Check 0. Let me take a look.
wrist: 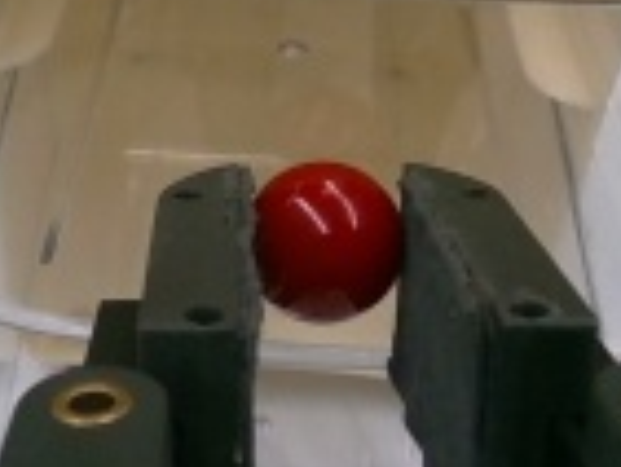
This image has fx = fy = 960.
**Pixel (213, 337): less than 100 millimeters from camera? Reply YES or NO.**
YES

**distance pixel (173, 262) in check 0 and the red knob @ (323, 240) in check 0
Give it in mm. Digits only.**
22

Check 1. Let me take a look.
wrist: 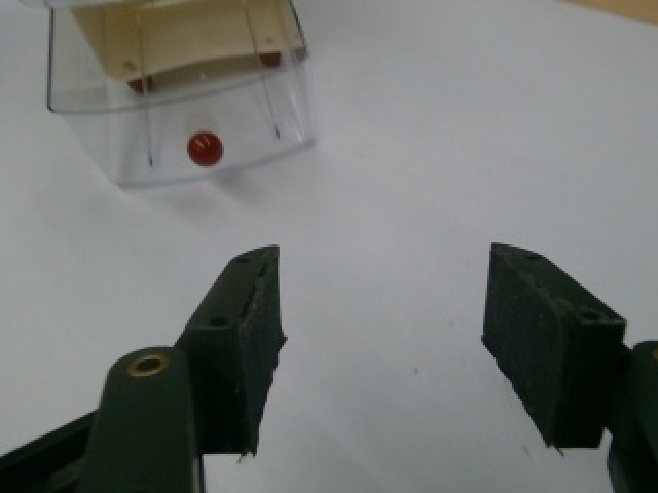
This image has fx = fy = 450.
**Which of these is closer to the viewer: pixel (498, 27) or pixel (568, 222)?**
pixel (568, 222)

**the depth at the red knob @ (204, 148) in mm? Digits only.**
220

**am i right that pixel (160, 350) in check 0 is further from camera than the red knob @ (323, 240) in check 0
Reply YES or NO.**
NO

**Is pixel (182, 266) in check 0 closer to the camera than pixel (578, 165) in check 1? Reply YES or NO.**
YES

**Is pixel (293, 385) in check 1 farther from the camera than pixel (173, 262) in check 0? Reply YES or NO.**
YES

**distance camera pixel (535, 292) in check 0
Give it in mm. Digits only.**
80

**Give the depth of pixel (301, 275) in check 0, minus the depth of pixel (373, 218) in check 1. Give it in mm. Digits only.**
-122

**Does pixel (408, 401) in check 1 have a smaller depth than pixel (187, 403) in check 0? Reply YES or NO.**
NO

